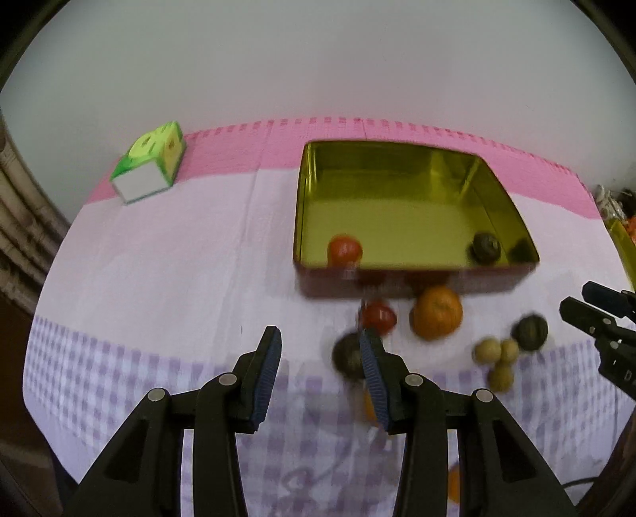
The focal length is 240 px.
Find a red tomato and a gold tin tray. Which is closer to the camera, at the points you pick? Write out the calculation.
Red tomato: pixel (344, 249), depth ≈ 20.1 cm
Gold tin tray: pixel (398, 155), depth ≈ 26.9 cm
Depths: 20.1 < 26.9
Closer: red tomato
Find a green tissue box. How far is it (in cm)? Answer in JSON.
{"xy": [149, 163], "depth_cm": 26.0}
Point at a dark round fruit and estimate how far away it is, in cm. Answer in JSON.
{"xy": [485, 247], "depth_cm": 20.8}
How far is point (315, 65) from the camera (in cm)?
29.5
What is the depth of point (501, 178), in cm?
29.5
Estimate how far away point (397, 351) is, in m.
0.181
